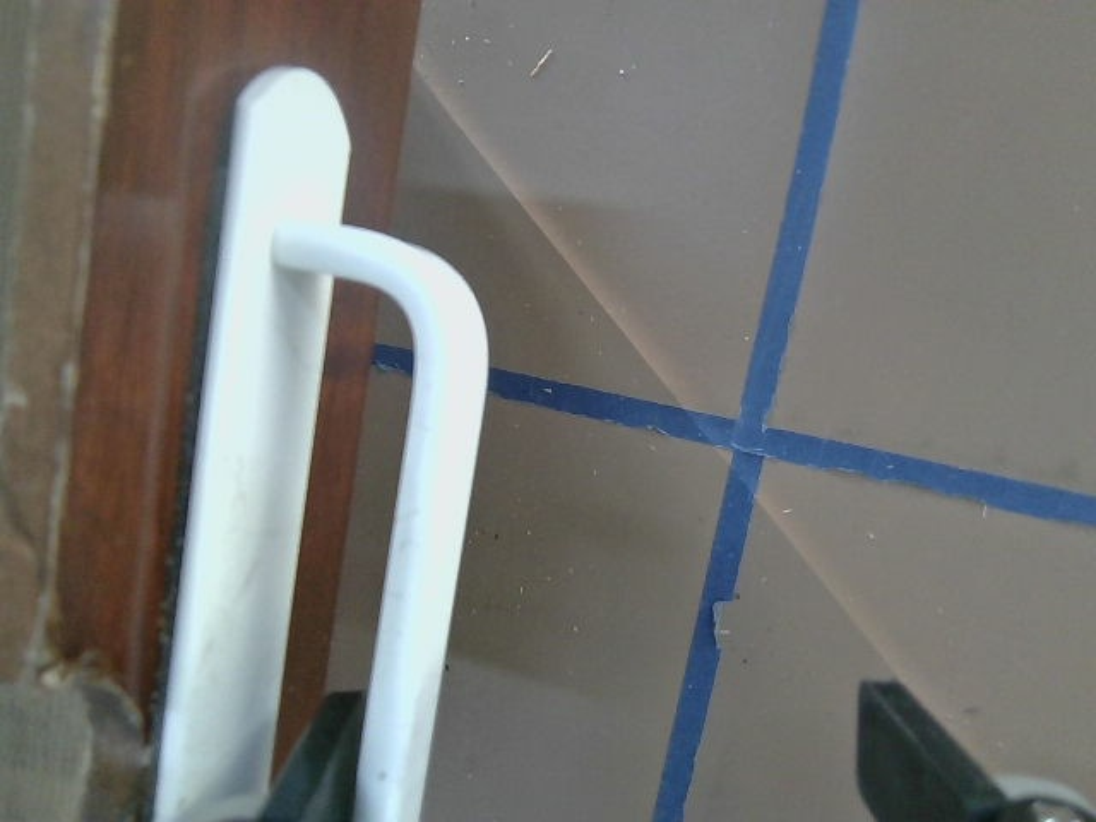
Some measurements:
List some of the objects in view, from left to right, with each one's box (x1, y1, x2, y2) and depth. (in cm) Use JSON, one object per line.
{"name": "brown wooden board", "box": [55, 0, 418, 740], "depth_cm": 10.5}
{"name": "white door handle", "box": [154, 68, 486, 822], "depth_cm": 11.7}
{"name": "blue tape", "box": [373, 344, 1096, 526], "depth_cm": 23.5}
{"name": "blue tape", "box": [654, 0, 858, 822], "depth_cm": 24.2}

